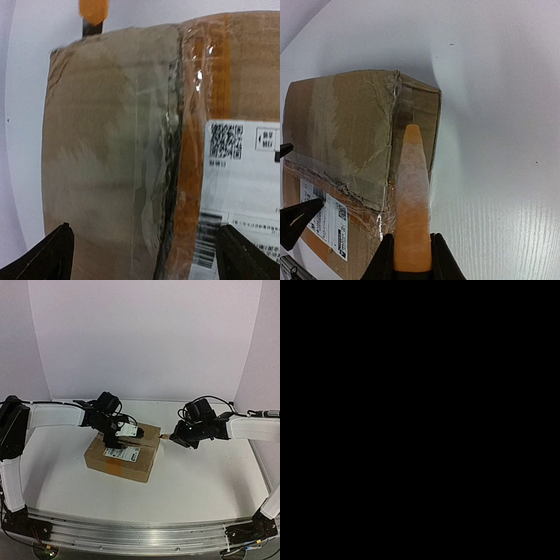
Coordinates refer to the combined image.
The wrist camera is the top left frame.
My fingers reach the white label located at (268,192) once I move 0.057 m to the right, 0.031 m up and 0.002 m back.
